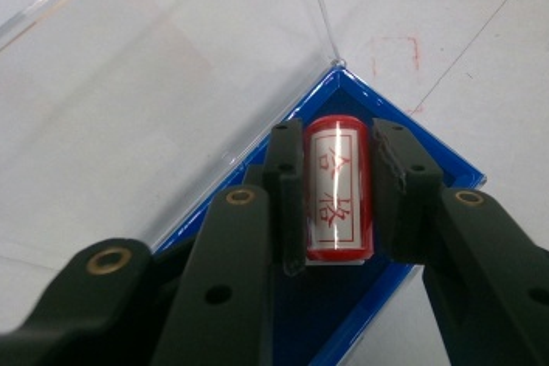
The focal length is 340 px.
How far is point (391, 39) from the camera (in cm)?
17.7
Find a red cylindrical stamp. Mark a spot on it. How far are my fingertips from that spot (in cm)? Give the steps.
Where the fingertips would meet: pixel (328, 165), depth: about 10.8 cm
Red cylindrical stamp: pixel (337, 158), depth: about 10.5 cm
Ahead = object depth - fingertip depth = 10.5 - 10.8 = -0.3 cm
Right of the fingertips: about 0.3 cm
Down from the fingertips: about -0.2 cm
Straight-line distance = sqrt(ahead^2 + right^2 + down^2) = sqrt((-0.3)^2 + 0.3^2 + (-0.2)^2) = 0.5 cm
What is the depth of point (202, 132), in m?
0.166
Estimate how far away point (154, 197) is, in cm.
15.8
